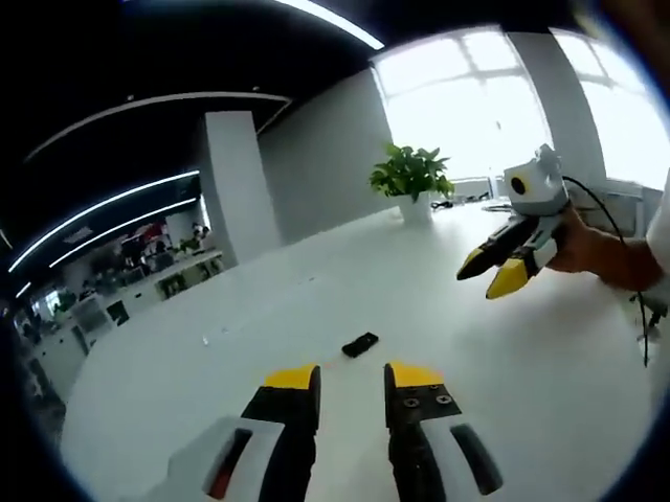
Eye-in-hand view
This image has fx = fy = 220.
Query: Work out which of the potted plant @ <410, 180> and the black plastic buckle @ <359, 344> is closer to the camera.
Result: the black plastic buckle
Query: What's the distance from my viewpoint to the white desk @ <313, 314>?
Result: 0.35m
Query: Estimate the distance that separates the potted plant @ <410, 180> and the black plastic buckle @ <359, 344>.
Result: 0.75m
